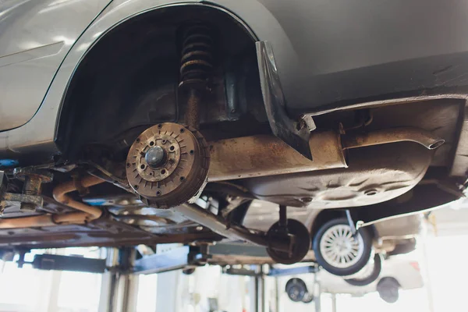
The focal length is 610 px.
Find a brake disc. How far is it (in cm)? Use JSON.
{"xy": [168, 164], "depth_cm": 184.8}
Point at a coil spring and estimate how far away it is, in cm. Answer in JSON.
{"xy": [196, 56], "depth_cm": 200.8}
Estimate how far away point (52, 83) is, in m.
2.096
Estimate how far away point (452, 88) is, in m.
1.759
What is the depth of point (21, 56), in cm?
221.7
